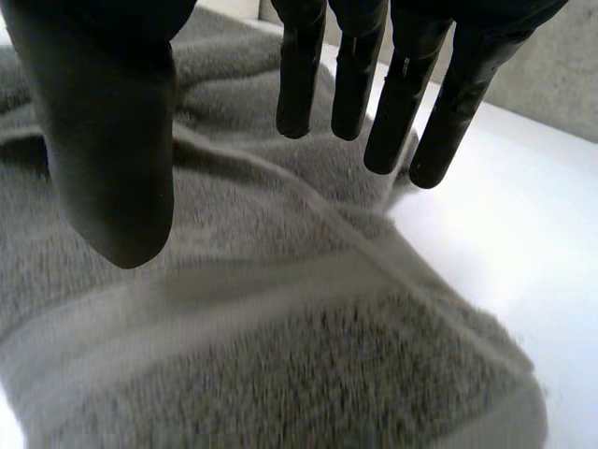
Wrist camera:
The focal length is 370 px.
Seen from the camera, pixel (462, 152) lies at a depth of 41.6 cm.
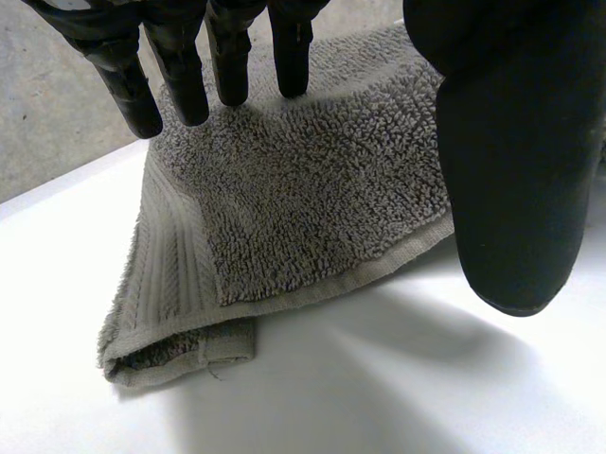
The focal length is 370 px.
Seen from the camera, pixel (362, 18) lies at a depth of 85.2 cm.
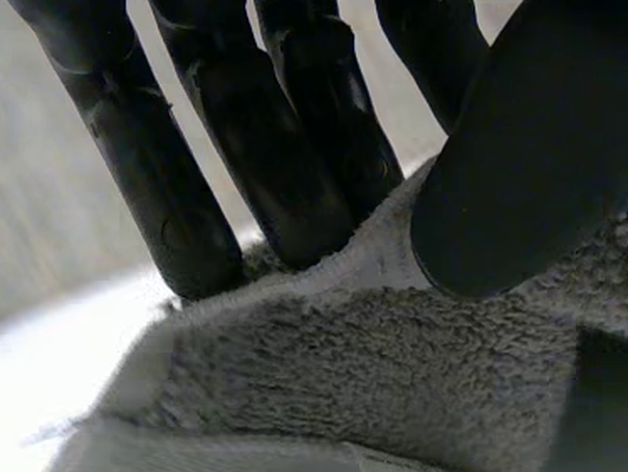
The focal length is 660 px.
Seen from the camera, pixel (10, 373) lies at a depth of 52.4 cm.
